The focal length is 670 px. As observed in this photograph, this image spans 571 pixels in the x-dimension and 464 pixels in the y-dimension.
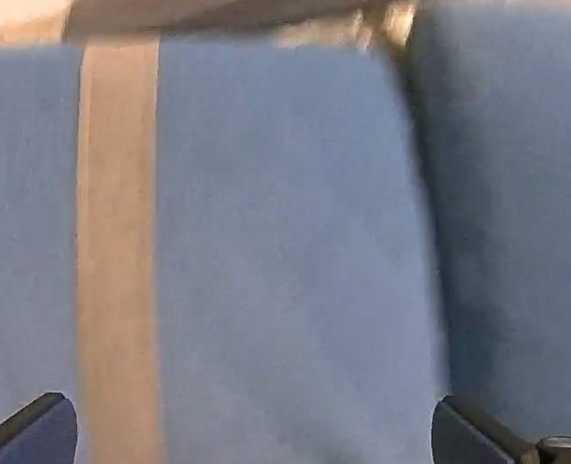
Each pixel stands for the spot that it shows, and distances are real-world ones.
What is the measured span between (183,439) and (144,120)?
0.179 m

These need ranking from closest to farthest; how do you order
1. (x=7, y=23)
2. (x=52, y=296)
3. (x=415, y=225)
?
1. (x=52, y=296)
2. (x=415, y=225)
3. (x=7, y=23)

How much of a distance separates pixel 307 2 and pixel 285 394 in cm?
26.9

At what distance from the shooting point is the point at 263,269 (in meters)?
0.352

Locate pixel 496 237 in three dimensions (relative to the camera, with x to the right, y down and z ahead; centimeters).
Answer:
(12.2, 0.3, 36.1)

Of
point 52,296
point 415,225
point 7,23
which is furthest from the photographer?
point 7,23

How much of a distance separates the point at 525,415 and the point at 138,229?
0.254 meters

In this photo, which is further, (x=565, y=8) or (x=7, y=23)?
(x=7, y=23)

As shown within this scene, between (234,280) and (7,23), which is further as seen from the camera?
(7,23)

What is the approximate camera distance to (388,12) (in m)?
0.438

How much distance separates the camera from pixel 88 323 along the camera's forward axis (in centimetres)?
33.6

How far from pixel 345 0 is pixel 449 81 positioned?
0.117 m

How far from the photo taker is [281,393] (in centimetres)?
35.0

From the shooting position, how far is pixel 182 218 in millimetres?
346

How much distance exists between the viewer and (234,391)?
0.347 metres

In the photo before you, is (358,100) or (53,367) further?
(358,100)

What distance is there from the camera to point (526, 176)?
1.176 feet

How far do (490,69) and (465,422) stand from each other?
296 mm

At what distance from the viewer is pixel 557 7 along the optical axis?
1.268 ft

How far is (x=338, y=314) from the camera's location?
359mm

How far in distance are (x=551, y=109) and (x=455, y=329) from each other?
144mm

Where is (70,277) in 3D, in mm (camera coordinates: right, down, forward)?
(-116, 24, 335)

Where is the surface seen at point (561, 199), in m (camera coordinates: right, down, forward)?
(0.162, -0.020, 0.356)
